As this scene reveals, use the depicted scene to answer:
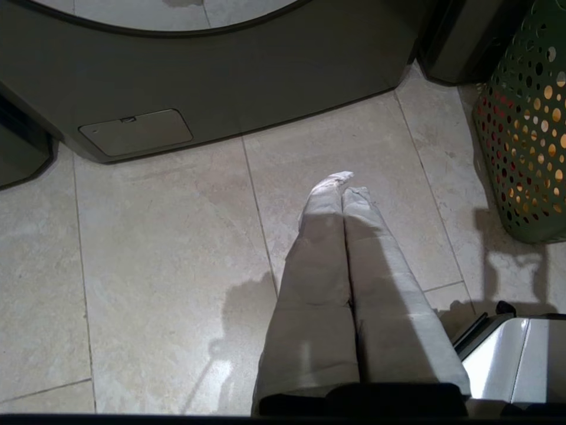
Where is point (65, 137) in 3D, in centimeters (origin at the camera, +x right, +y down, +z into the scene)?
(-36.3, -12.5, 66.0)

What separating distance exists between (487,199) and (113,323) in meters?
0.72

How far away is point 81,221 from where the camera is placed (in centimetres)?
73.3

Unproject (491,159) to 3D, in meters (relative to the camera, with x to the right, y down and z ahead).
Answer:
(0.388, -0.099, 0.692)

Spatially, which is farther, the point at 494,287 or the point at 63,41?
the point at 494,287

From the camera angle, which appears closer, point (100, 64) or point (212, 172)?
point (100, 64)

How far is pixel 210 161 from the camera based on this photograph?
759 mm

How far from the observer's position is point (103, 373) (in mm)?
653

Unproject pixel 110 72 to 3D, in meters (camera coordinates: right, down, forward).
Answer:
(-0.231, -0.188, 0.528)

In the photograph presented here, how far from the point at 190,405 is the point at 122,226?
0.34 meters

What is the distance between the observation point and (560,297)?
2.155 ft

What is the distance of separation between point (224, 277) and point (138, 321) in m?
0.16

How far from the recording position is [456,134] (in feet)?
2.48

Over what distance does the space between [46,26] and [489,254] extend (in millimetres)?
744

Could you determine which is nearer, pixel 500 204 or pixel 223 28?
pixel 223 28

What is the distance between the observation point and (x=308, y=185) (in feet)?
2.42

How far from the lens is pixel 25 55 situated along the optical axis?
0.47 metres

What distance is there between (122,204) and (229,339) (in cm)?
32.3

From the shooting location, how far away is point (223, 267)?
697 mm

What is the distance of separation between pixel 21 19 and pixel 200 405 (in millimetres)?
581

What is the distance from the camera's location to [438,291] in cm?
66.8
